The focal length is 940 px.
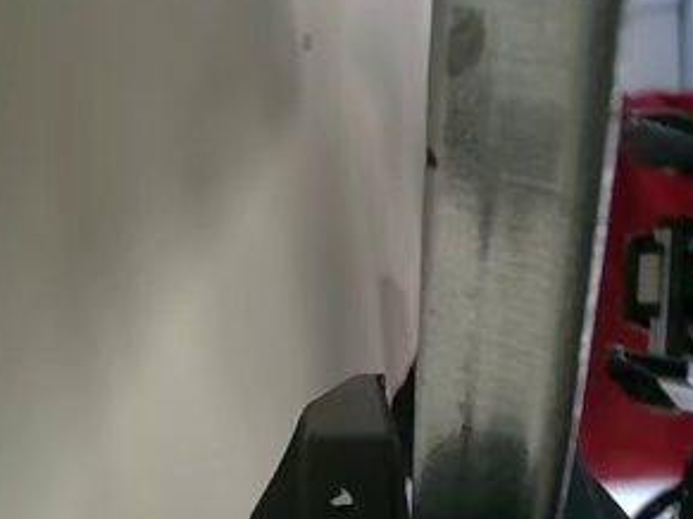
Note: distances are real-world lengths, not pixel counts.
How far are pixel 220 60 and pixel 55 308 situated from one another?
9.9cm

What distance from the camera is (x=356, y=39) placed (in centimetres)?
37.2

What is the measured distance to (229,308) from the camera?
0.237 meters

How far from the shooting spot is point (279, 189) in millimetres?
278

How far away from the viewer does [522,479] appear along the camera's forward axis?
2.34 inches

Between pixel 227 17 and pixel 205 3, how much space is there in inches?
0.49

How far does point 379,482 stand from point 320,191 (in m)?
0.249

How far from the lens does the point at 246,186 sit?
0.825 feet

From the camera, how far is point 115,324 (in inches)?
7.03

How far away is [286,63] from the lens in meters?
0.288

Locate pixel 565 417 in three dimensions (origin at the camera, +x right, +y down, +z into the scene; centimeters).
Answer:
(1.4, 1.0, 5.9)

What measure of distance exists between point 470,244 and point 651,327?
365mm

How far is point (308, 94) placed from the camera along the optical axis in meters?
0.309

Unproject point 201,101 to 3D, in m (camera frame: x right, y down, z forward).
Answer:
(-0.034, -0.037, 0.224)

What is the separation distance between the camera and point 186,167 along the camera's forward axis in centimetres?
21.5

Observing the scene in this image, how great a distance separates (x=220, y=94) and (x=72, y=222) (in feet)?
0.266

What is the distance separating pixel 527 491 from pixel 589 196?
0.063 feet

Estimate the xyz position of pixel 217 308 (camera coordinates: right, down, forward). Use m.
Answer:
(-0.032, 0.012, 0.230)
